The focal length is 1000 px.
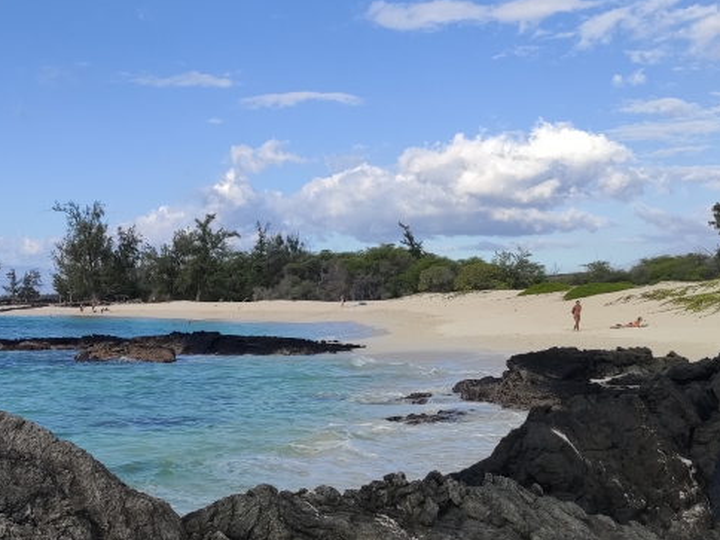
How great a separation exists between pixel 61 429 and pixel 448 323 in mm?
35006

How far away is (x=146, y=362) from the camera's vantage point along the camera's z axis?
37.3 meters

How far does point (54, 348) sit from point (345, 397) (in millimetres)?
25203

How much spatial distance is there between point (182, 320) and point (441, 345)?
35.3 metres

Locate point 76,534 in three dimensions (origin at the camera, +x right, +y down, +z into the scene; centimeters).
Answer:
(-147, 137, 520)

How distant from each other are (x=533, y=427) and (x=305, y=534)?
473 centimetres

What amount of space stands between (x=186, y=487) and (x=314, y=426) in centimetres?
584

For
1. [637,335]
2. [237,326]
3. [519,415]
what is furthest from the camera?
[237,326]

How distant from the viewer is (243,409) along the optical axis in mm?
22375

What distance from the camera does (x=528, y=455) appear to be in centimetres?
963

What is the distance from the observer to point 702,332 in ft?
118

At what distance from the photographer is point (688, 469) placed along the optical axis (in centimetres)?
978

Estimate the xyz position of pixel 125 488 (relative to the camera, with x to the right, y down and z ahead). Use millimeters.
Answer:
(-1317, 1226, 5623)

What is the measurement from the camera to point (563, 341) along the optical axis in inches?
1451

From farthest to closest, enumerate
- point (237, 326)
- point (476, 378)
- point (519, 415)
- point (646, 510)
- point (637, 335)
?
point (237, 326), point (637, 335), point (476, 378), point (519, 415), point (646, 510)

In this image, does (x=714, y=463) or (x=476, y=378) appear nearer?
(x=714, y=463)

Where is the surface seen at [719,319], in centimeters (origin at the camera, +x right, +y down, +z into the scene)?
(1358, 184, 3828)

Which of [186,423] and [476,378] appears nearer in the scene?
[186,423]

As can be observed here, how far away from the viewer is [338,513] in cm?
616

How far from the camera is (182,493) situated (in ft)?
42.5

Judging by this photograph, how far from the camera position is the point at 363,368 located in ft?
107

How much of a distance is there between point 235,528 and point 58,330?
197ft

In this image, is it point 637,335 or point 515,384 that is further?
point 637,335
